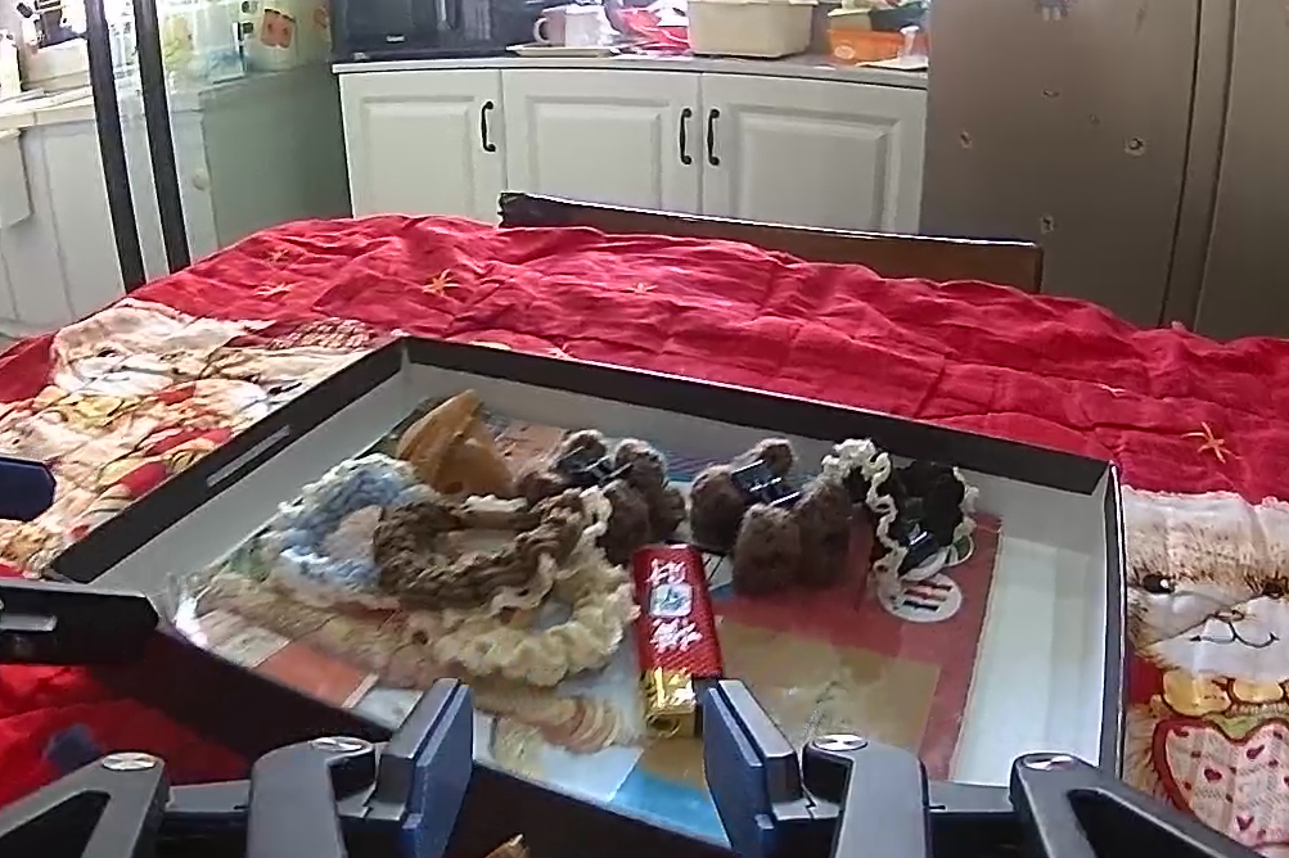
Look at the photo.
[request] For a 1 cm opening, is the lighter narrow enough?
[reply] no
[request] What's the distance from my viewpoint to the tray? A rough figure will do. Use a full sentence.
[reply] Measured from the camera, the tray is 27 cm away.
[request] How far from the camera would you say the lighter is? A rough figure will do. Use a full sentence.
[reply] The depth of the lighter is 29 cm.
